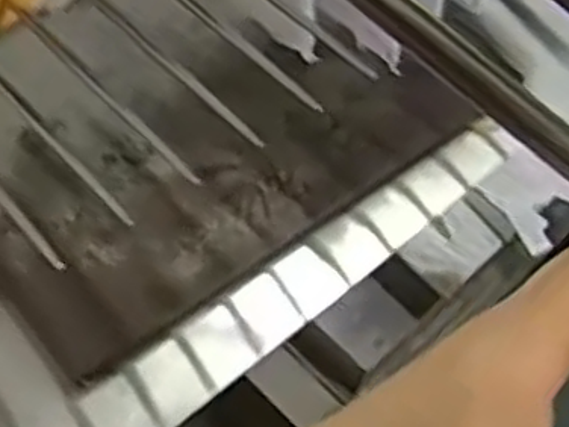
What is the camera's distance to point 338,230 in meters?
0.63

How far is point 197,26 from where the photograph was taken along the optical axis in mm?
546

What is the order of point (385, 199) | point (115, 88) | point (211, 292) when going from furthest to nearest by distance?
point (385, 199), point (115, 88), point (211, 292)

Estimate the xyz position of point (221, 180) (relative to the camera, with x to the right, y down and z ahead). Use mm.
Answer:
(-33, -17, 493)

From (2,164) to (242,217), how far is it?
12.8 centimetres

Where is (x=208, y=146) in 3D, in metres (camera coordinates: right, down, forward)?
(-0.041, -0.035, 0.503)

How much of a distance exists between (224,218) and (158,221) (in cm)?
3.4

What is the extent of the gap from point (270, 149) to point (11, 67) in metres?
0.15

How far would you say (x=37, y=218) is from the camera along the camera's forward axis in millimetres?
474

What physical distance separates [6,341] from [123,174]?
105 millimetres

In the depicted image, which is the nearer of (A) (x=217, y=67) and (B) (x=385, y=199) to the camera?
(A) (x=217, y=67)

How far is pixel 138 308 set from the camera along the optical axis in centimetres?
45.1

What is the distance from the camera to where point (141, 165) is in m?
0.50

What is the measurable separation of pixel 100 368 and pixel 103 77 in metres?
0.17

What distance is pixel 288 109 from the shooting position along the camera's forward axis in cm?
51.9

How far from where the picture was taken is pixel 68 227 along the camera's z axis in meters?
0.47

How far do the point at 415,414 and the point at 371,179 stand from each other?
274 mm

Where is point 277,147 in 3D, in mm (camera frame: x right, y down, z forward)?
(-4, -35, 506)

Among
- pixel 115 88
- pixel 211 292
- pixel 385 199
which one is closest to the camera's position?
pixel 211 292

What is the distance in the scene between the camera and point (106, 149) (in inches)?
19.68

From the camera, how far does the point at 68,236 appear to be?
470 millimetres

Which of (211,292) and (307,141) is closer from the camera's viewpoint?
(211,292)
